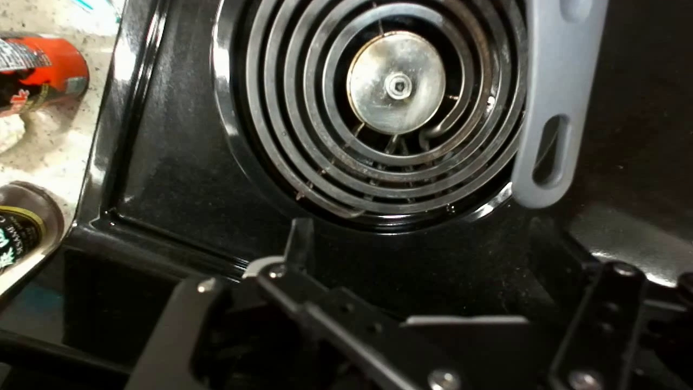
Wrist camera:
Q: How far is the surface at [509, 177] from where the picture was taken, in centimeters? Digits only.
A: 27.9
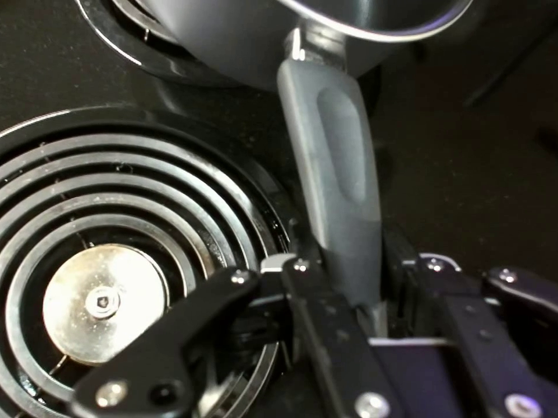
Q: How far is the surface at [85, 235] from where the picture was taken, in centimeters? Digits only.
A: 22.9
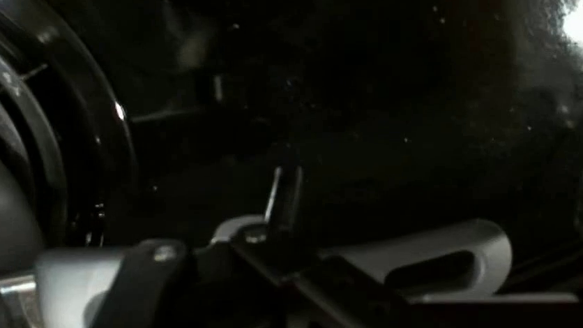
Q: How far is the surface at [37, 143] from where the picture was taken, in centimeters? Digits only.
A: 22.5
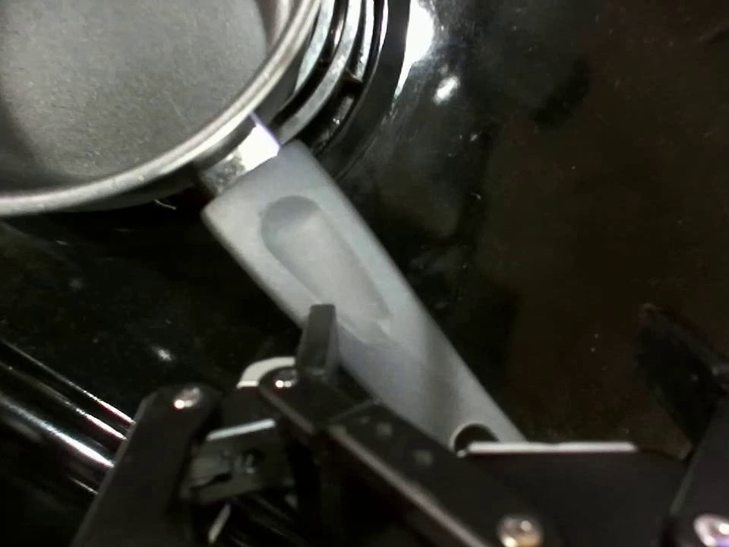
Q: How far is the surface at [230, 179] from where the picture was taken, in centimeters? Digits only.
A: 17.7
